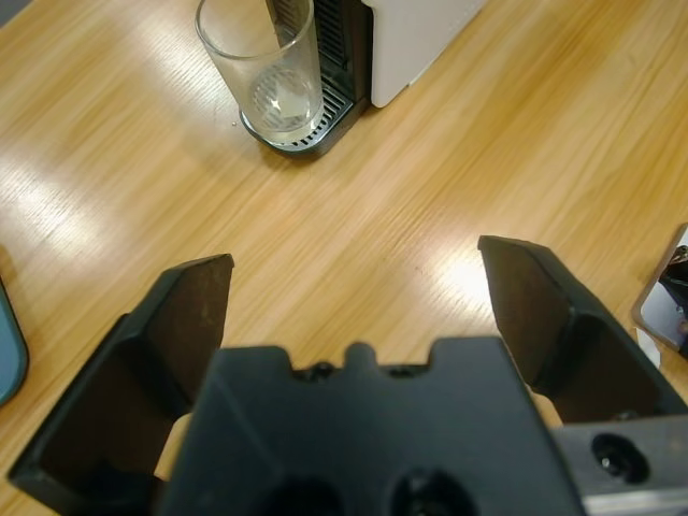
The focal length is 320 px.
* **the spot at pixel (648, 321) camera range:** 247mm.
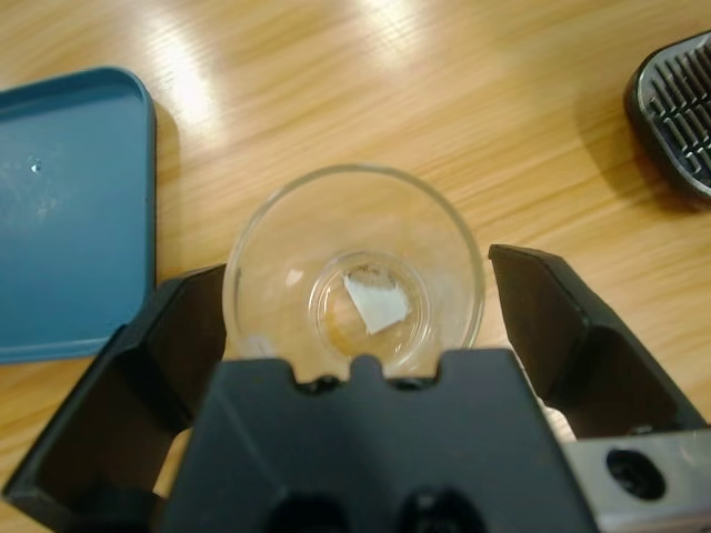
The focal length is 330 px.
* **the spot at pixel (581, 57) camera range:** 182mm.
